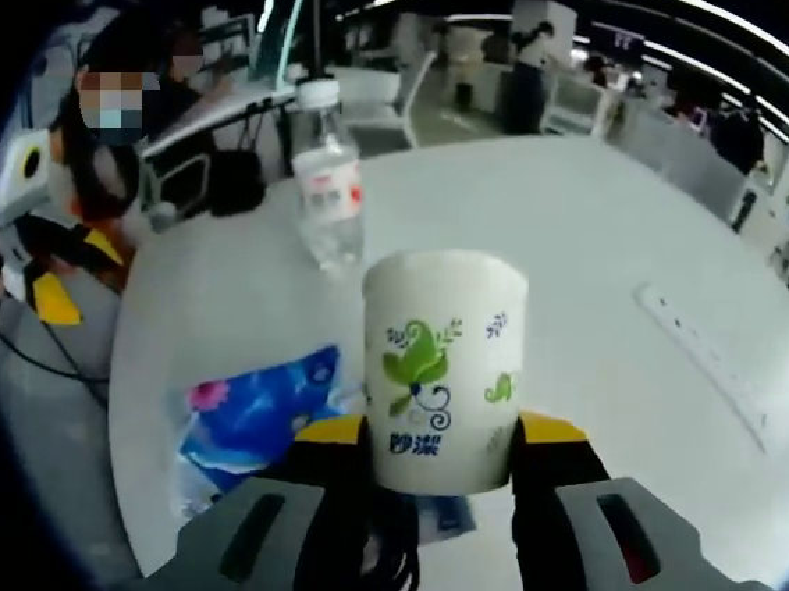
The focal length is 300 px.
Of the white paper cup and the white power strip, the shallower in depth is the white paper cup.
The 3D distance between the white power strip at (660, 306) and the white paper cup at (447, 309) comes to 30.7 cm.
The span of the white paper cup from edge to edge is 5.2 cm.
